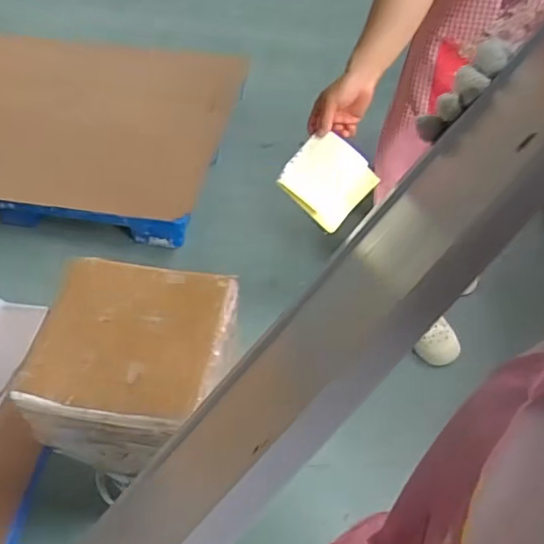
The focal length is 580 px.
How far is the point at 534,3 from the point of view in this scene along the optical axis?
958 millimetres

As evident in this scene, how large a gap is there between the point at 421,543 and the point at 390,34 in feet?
2.769

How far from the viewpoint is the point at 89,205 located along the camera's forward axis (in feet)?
7.772

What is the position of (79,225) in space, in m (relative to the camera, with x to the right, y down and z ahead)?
(-0.651, -0.159, 1.968)

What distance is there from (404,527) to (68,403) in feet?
2.218

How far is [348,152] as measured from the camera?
100.6 centimetres

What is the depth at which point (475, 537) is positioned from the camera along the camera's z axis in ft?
0.800

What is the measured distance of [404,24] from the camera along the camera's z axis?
0.960m

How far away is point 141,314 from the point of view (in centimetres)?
99.1

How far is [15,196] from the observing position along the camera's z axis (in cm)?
220.3

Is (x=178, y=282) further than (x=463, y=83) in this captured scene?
Yes

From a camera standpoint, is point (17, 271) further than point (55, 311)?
Yes

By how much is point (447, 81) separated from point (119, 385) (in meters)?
0.788

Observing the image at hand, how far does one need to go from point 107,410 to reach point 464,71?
0.697 m

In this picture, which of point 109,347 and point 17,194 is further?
point 17,194

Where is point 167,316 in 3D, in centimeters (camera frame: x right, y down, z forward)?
(-17.8, 7.5, 99.1)

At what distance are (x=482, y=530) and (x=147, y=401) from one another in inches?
27.75

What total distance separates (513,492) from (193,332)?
2.498ft

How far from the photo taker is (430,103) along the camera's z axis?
43.83 inches

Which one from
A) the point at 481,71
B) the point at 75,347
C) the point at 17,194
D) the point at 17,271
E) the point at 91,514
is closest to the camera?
the point at 481,71

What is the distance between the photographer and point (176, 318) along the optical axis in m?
0.988

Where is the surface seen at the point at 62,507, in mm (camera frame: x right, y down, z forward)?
(-497, 560, 1384)

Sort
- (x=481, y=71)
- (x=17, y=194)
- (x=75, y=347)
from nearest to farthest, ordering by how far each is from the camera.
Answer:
(x=481, y=71) < (x=75, y=347) < (x=17, y=194)
